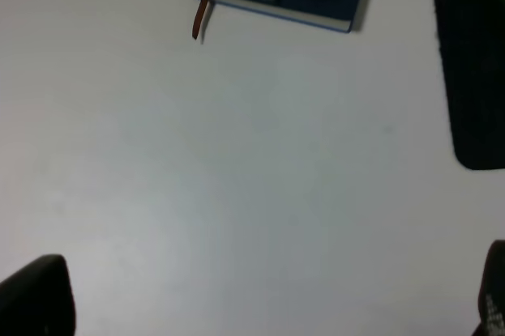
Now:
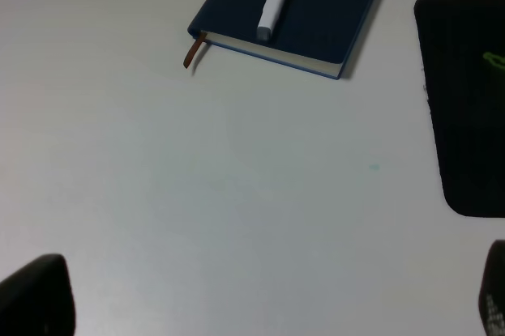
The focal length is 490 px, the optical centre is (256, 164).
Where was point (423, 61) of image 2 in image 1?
[434, 1]
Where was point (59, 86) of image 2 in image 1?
[74, 69]
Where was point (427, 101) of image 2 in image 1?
[439, 50]
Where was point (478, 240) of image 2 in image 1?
[487, 191]
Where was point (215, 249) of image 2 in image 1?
[251, 225]
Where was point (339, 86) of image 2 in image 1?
[350, 40]
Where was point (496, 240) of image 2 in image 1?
[503, 194]
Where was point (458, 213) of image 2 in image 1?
[468, 168]
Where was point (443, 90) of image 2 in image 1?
[455, 35]
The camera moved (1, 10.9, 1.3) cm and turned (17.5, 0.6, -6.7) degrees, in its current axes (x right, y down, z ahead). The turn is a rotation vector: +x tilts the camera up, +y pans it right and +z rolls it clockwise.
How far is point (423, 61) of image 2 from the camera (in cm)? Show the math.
Match in image 1: (434, 1)
Lens distortion: small
Corrected for the turn = (434, 1) rotated by (-17.5, -0.6, 6.7) degrees = (429, 176)
Disparity in y = 176 - 61 = 115 px
Pixels from centre = 176 - 164 = 12 px
Depth = (focal length × move down - pixels from centre × move ahead) / disparity = (490 × 10.9 - 12 × 1.3) / 115 = (5341 - 15.6) / 115 = 5325.4 / 115 = 46.3 cm
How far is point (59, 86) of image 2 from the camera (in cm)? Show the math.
Match in image 1: (74, 69)
Lens distortion: small
Corrected for the turn = (74, 69) rotated by (-17.5, -0.6, 6.7) degrees = (75, 199)
Disparity in y = 199 - 86 = 113 px
Pixels from centre = 199 - 164 = 35 px
Depth = (focal length × move down - pixels from centre × move ahead) / disparity = (490 × 10.9 - 35 × 1.3) / 113 = (5341 - 45.5) / 113 = 5295.5 / 113 = 46.9 cm
